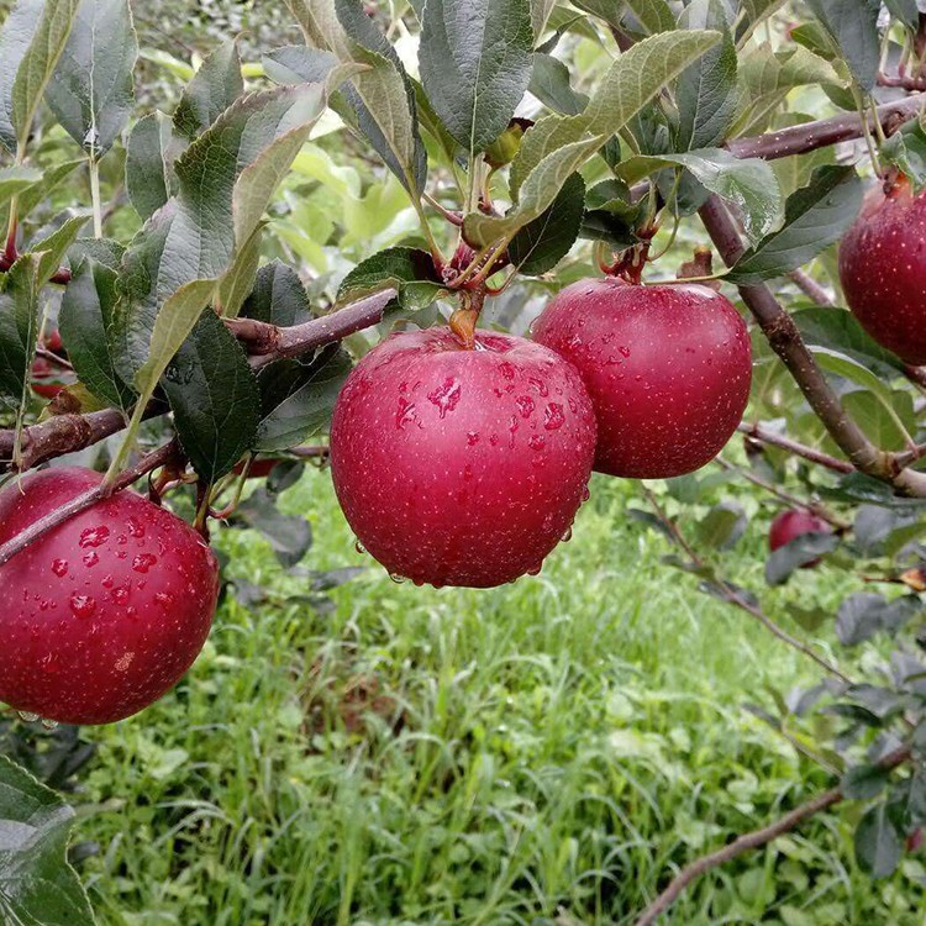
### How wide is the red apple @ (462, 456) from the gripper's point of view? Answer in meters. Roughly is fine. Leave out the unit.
0.07

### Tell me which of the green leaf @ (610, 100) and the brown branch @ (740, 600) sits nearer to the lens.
green leaf

